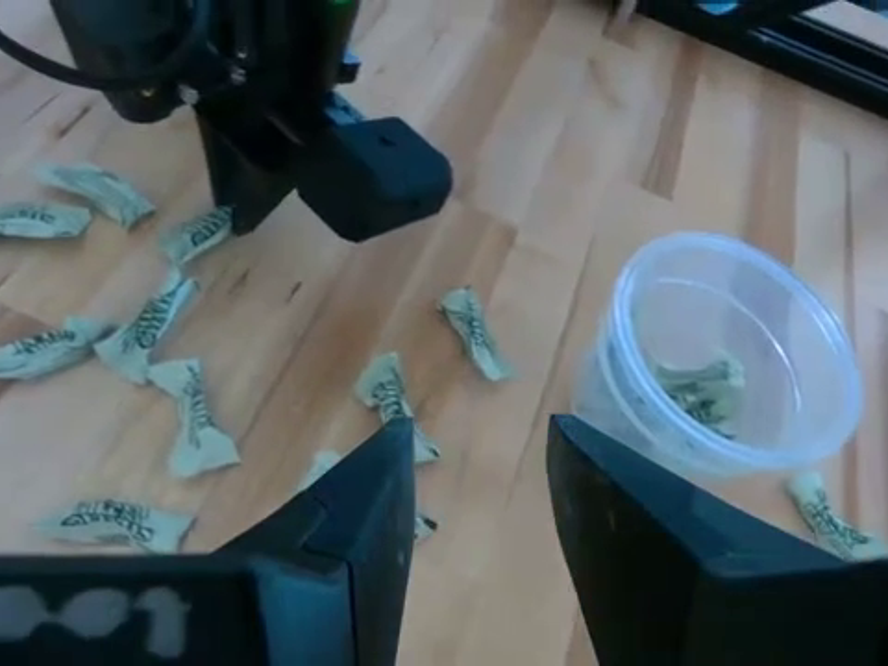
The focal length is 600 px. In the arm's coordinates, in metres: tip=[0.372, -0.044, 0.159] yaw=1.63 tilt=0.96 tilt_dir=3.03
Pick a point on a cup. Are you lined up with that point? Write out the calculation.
Cup: pixel (733, 361)
Where the gripper would land if lowered vertically: (363, 607)
Error right in the image ≈ 0.149 m
Error up in the image ≈ 0.096 m
Image right, in the arm's axes = (cos(yaw), sin(yaw)) = (cos(1.63), sin(1.63)) = (-0.059, 0.998)
Image up, in the arm's axes = (-sin(yaw), cos(yaw)) = (-0.998, -0.059)
Move = error right * image right + error up * image up = 0.149 * (-0.059, 0.998) + 0.096 * (-0.998, -0.059) = (-0.105, 0.143) m
Goal = tip + move = (0.372, -0.044) + (-0.105, 0.143) = (0.267, 0.099) m
Length of the move = sqrt((-0.105)^2 + 0.143^2) = 0.177 m
Lined up (within 0.02 m)? 0.177 >= 0.02, so no
